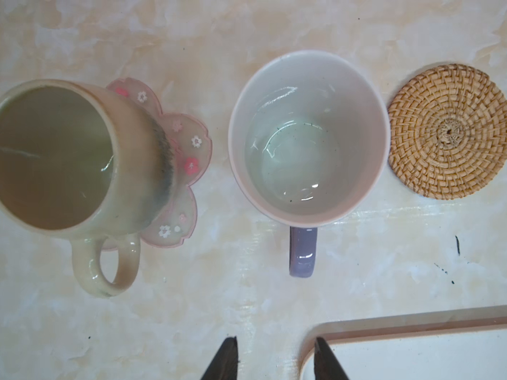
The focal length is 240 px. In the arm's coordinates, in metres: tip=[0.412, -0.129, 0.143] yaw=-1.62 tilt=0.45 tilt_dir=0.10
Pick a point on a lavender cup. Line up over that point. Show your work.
Lavender cup: at (308, 137)
Where the gripper would land: (282, 266)
Offset right in the image ~ 0.024 m
Offset up in the image ~ 0.110 m
Image right, in the arm's axes = (cos(yaw), sin(yaw)) = (cos(-1.62), sin(-1.62)) = (-0.049, -0.999)
Image up, in the arm's axes = (-sin(yaw), cos(yaw)) = (0.999, -0.049)
Move = offset right * image right + offset up * image up = 0.024 * (-0.049, -0.999) + 0.110 * (0.999, -0.049) = (0.109, -0.029) m
Goal = tip + move = (0.412, -0.129) + (0.109, -0.029) = (0.521, -0.158) m
Length of the move = sqrt(0.109**2 + (-0.029)**2) = 0.113 m
Already lined up (within 0.02 m)? 0.113 >= 0.02, so no
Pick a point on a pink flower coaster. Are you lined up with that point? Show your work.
Pink flower coaster: at (183, 149)
Where the gripper would land: (282, 266)
Offset right in the image ~ -0.093 m
Offset up in the image ~ 0.103 m
Image right, in the arm's axes = (cos(yaw), sin(yaw)) = (cos(-1.62), sin(-1.62)) = (-0.049, -0.999)
Image up, in the arm's axes = (-sin(yaw), cos(yaw)) = (0.999, -0.049)
Move = offset right * image right + offset up * image up = -0.093 * (-0.049, -0.999) + 0.103 * (0.999, -0.049) = (0.107, 0.088) m
Goal = tip + move = (0.412, -0.129) + (0.107, 0.088) = (0.519, -0.041) m
Length of the move = sqrt(0.107**2 + 0.088**2) = 0.139 m
Lined up (within 0.02 m)? 0.139 >= 0.02, so no
